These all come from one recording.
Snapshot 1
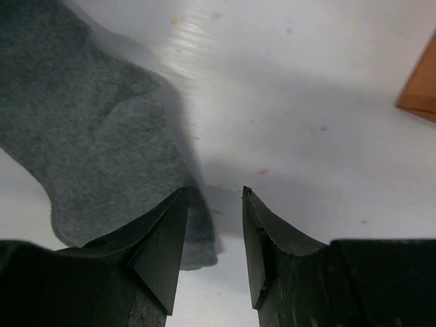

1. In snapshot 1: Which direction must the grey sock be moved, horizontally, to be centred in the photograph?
right
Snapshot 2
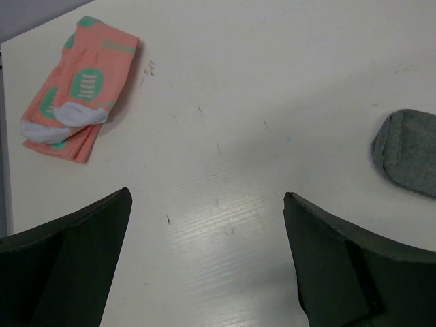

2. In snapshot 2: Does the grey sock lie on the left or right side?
right
